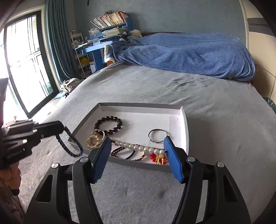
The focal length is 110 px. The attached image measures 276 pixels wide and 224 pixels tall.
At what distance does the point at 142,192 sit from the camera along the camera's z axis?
0.528 ft

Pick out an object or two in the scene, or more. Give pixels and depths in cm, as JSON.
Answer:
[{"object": "bed", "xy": [215, 129], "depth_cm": 25.1}, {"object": "pearl bar", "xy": [138, 147], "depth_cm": 15.3}, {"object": "tray", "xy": [141, 106], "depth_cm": 33.5}]

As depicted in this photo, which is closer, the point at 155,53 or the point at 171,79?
the point at 171,79

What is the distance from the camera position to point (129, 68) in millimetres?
826

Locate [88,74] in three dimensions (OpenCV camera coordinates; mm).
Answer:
(-1013, -814, 1945)

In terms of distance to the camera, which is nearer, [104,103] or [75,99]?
[104,103]

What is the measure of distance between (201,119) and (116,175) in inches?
11.40

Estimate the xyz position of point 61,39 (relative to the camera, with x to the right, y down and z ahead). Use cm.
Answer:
(-135.8, -133.1, 119.9)

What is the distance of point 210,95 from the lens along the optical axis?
15.51 inches

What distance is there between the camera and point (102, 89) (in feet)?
1.798

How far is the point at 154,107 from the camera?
1.069 feet

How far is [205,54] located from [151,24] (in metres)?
1.060

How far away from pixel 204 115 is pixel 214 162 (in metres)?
0.174

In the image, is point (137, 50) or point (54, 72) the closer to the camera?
point (137, 50)

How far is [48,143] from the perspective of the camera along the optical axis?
0.276 meters

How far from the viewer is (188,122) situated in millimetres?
295

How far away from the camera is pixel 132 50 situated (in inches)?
33.25

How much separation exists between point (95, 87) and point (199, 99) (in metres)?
0.541
